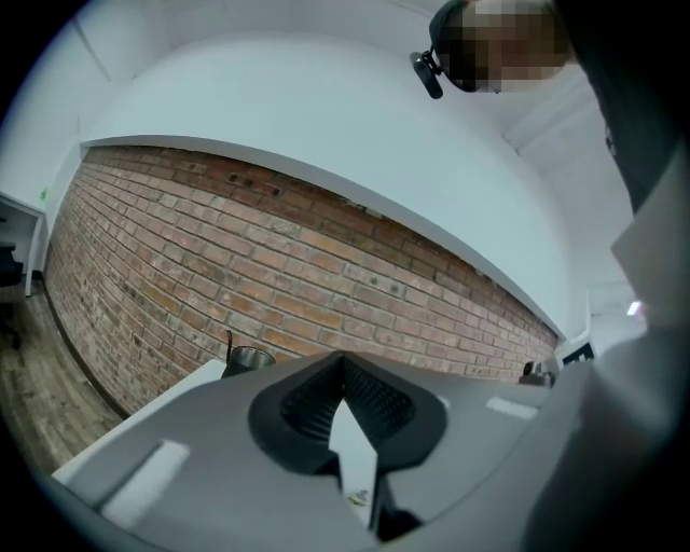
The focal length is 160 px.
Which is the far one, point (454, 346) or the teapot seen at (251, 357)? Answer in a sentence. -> Point (454, 346) sits farther back.
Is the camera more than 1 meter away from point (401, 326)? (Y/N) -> N
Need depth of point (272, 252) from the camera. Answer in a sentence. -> I'd estimate 0.506 meters.
